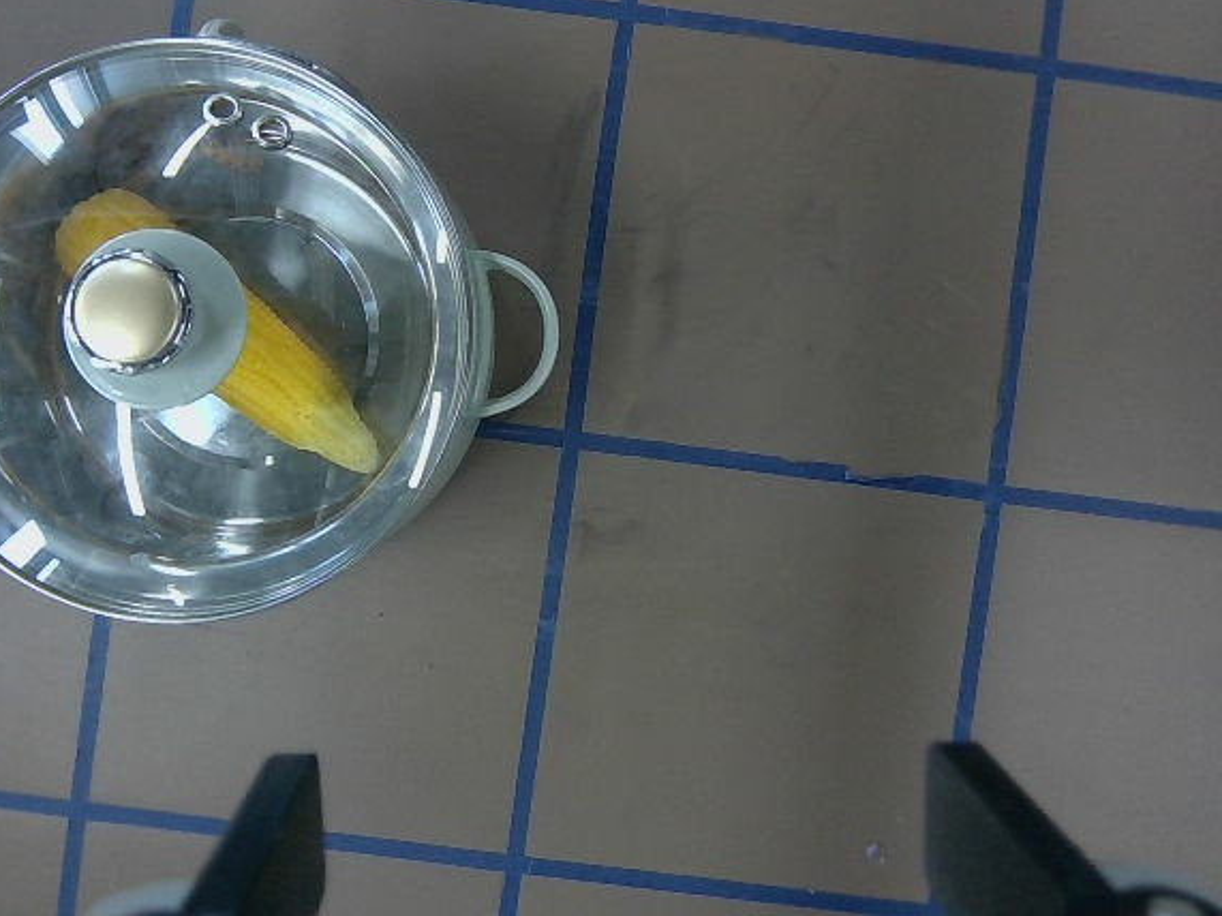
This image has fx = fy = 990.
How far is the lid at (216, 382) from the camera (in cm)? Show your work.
Real size ≈ 23.8 cm
Edge pixels: (9, 92), (345, 563)
Size in pixels = √((345 - 9)² + (563 - 92)²) = 579 px
Distance = focal length · real size / size in pixels = 990 · 23.8 / 579 = 40.7 cm
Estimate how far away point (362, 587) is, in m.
0.549
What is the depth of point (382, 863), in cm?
55.0
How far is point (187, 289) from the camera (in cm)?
35.5
